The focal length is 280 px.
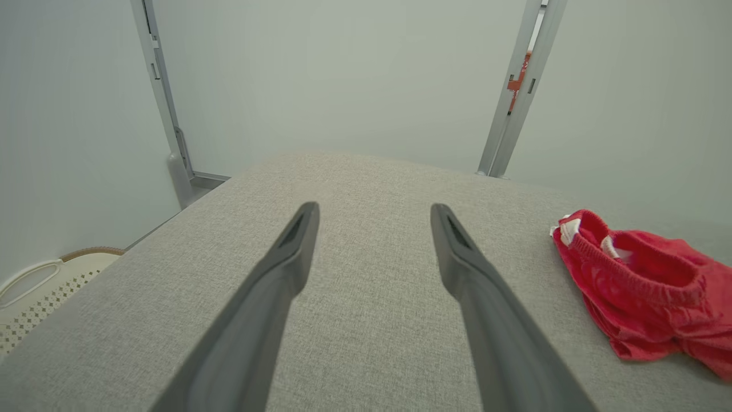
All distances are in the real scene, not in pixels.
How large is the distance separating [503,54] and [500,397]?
76.5 centimetres

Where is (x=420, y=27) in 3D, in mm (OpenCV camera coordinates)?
(132, -403, 656)

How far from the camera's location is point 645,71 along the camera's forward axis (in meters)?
0.591

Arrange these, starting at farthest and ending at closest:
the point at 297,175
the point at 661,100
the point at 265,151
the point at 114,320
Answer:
the point at 265,151, the point at 661,100, the point at 297,175, the point at 114,320

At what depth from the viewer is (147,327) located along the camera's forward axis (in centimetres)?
20.6

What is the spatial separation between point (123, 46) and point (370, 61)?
1.757ft

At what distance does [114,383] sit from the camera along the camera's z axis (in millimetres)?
170

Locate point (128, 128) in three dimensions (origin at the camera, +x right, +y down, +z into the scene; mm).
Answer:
(-510, -146, 582)

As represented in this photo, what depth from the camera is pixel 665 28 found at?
54.5 centimetres

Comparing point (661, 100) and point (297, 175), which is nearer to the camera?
point (297, 175)

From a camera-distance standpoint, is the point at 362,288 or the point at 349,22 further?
the point at 349,22

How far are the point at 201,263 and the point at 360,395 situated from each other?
18.7 cm

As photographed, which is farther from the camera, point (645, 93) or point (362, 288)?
point (645, 93)

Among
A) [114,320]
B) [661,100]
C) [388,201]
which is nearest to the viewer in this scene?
[114,320]

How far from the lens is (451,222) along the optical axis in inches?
3.73

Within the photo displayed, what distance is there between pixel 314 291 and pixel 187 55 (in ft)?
2.900

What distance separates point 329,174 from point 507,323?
38.3cm

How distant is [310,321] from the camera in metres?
0.221

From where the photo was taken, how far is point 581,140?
0.692 m

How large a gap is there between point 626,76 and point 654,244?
23.66 inches

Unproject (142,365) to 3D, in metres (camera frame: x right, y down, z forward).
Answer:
(-0.151, 0.115, 0.181)

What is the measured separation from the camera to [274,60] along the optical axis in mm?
761

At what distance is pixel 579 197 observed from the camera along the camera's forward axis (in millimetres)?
435
